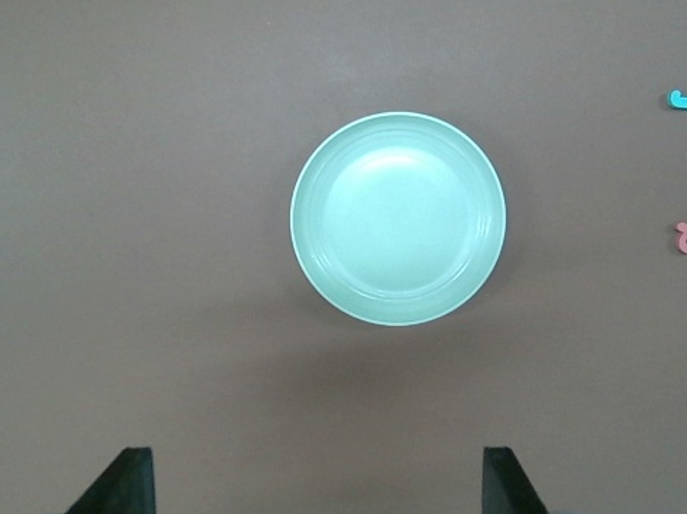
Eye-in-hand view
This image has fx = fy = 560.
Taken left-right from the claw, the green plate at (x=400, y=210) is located 52 mm right.
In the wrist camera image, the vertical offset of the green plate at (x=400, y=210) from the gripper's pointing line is 66 mm up.
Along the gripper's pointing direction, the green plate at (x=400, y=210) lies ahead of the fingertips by 374 mm.
